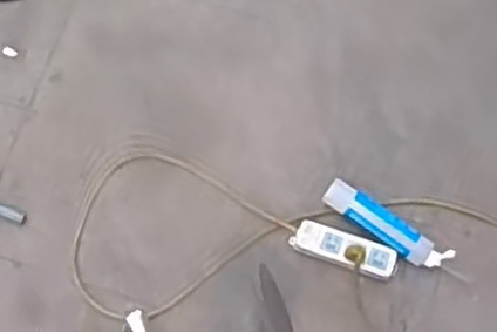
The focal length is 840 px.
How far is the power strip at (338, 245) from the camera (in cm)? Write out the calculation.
Edge pixels: (294, 233), (395, 267)
Physical size ≈ 18.4 cm
Size in the image = √((395 - 294)² + (267 - 233)²) = 107 px
Distance from the camera = focal length × physical size / size in the image = 840 × 18.4 / 107 = 144.4 cm
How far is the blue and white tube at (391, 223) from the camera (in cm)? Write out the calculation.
Edge pixels: (326, 190), (442, 263)
Physical size ≈ 23.8 cm
Size in the image = √((442 - 326)² + (263 - 190)²) = 137 px
Distance from the camera = focal length × physical size / size in the image = 840 × 23.8 / 137 = 145.9 cm
